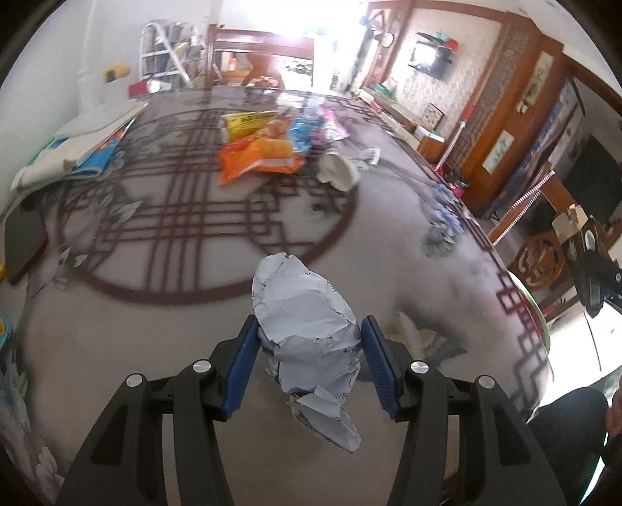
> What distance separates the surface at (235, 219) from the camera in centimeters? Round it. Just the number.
22
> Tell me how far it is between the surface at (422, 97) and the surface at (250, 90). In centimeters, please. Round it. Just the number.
301
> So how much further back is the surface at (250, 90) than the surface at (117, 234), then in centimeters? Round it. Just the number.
34
